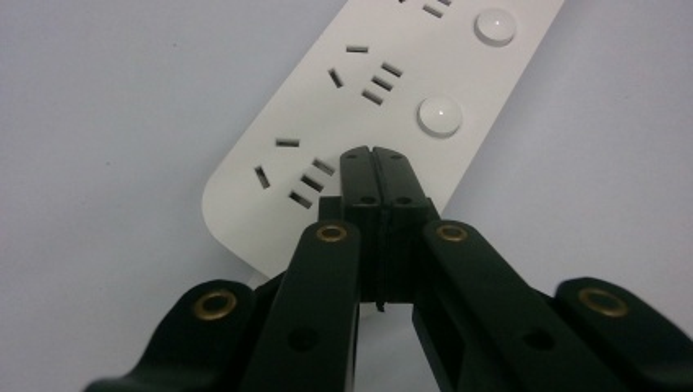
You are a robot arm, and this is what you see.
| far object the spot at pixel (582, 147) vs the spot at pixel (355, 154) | The spot at pixel (582, 147) |
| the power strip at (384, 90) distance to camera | 12.7 centimeters |
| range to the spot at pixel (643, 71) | 16.3 centimeters |
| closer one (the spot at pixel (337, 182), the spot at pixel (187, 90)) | The spot at pixel (337, 182) |
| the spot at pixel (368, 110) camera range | 12.5 centimeters |
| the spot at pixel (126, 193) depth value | 14.4 centimeters |
